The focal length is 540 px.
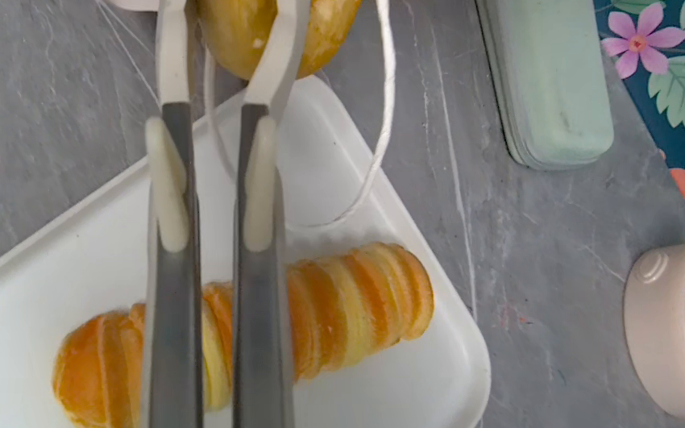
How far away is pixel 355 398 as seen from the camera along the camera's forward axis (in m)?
0.30

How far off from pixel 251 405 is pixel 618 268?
1.486 ft

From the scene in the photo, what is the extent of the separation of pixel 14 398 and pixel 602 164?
0.45 meters

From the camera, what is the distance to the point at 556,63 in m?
0.40

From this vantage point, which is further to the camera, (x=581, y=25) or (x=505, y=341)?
(x=581, y=25)

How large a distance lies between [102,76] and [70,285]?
0.10 metres

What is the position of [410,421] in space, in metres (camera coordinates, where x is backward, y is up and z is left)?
(-0.322, -0.110, -0.035)

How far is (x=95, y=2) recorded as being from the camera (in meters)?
0.25

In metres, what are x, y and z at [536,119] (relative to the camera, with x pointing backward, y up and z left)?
(-0.393, 0.057, -0.118)

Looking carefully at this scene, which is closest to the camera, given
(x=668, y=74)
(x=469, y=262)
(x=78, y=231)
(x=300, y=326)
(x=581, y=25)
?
(x=78, y=231)

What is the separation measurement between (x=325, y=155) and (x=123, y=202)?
0.12 meters

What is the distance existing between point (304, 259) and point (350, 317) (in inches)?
1.46

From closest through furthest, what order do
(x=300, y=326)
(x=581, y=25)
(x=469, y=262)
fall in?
(x=300, y=326)
(x=469, y=262)
(x=581, y=25)

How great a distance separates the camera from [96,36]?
0.819 feet

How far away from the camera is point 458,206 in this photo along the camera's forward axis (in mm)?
383

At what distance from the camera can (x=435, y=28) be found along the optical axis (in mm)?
403

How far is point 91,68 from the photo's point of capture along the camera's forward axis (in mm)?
245

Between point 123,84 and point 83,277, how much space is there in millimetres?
93

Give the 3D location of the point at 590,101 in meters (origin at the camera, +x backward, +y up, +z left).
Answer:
(-0.412, 0.070, -0.156)

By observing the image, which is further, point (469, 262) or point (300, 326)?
point (469, 262)

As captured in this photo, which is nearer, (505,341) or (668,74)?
(505,341)

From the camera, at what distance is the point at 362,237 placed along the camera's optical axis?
1.066 ft

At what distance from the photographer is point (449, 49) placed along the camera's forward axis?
1.332 feet
